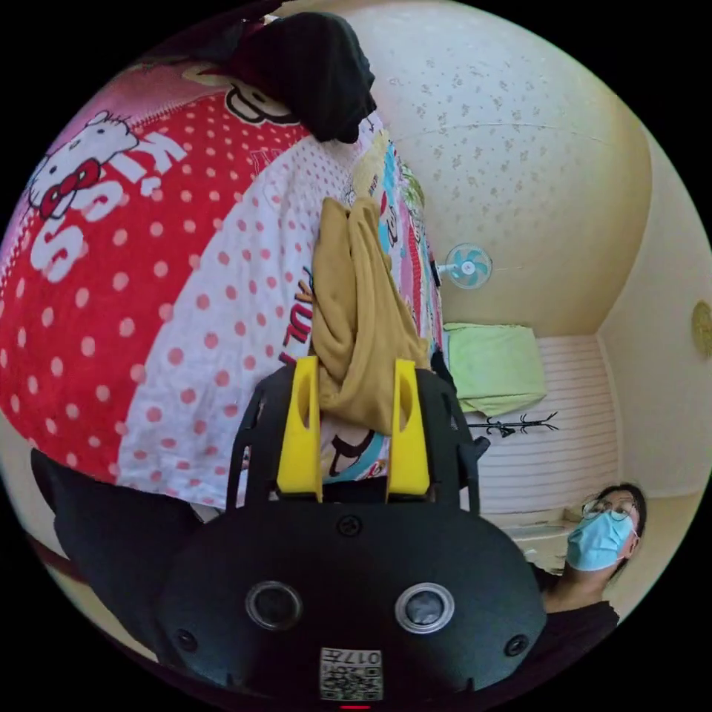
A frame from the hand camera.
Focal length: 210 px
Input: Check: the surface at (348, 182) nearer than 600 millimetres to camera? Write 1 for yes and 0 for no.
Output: 1
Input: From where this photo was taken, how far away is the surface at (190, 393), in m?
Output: Roughly 0.083 metres
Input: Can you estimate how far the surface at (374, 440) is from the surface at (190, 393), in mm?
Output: Roughly 243 millimetres
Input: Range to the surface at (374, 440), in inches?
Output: Roughly 11.1 inches
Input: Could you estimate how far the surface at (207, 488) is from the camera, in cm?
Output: Roughly 10.7 centimetres
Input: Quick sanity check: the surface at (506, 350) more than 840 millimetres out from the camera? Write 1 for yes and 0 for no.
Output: 1
